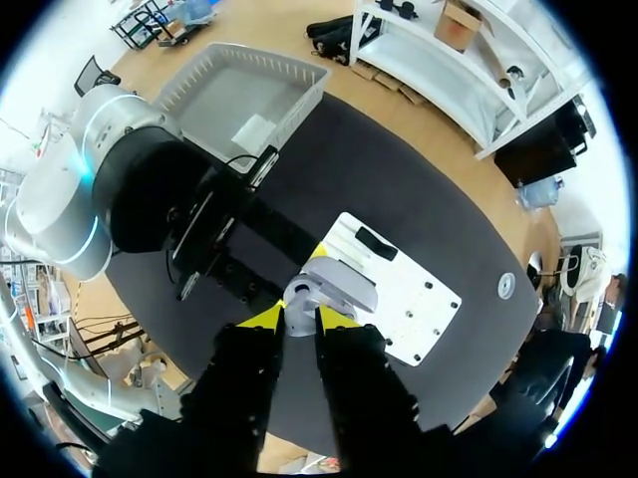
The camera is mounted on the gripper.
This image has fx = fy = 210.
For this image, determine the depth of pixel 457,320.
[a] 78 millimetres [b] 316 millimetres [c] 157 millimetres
b
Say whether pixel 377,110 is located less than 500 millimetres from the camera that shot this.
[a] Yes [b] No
b
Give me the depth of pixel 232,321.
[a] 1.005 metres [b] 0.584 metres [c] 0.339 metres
c
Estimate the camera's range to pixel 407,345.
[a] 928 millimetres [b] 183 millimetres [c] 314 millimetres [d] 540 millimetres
c
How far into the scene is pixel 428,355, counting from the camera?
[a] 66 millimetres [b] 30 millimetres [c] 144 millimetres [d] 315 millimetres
d
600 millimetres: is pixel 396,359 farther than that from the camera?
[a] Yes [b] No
b
